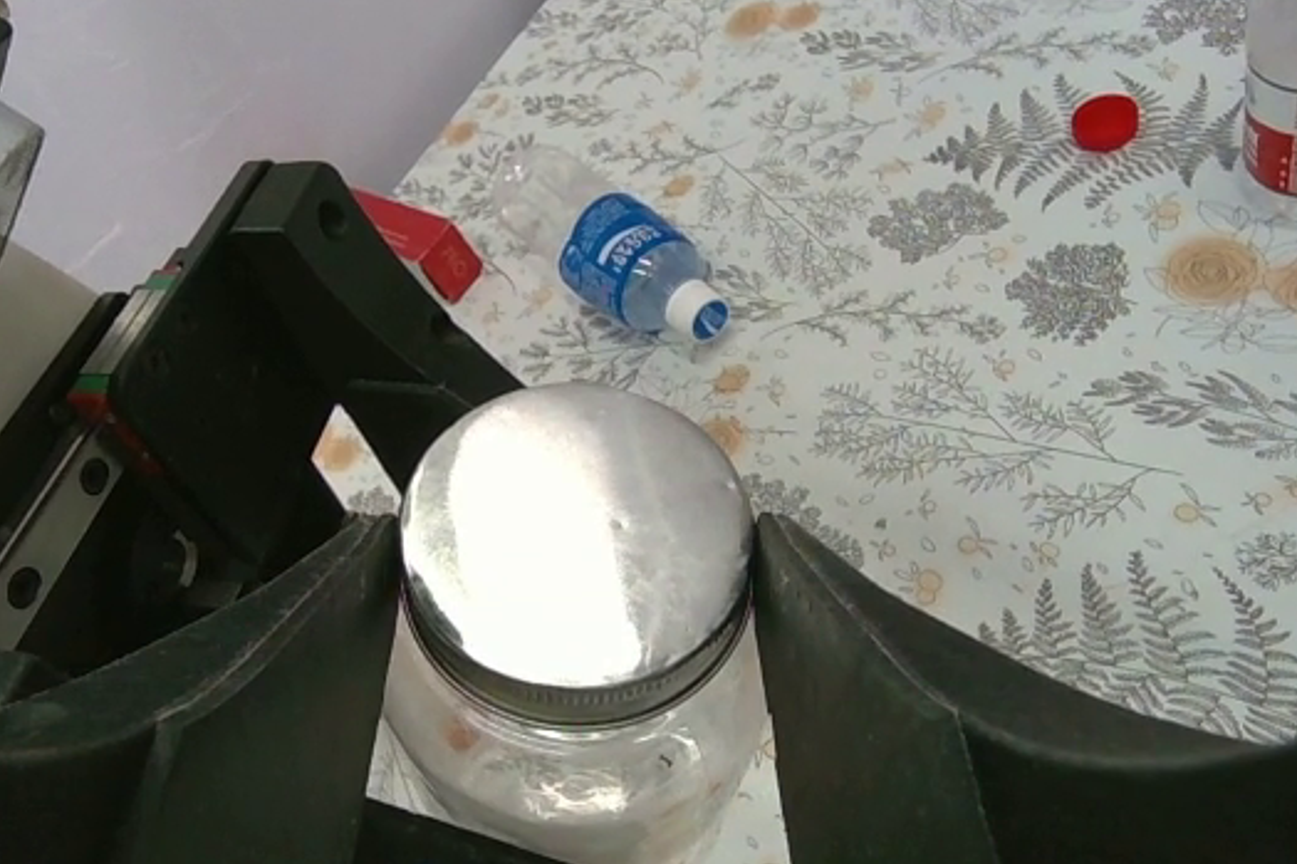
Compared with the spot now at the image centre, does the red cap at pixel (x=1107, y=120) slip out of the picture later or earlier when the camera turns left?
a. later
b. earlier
b
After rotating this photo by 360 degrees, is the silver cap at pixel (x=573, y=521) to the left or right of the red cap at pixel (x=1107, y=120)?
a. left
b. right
a
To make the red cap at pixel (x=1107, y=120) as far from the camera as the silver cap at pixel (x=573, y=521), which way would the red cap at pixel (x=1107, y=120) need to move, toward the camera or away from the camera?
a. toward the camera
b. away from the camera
a
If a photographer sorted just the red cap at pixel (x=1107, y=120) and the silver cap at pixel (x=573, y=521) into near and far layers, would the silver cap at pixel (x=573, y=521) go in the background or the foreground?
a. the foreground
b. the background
a
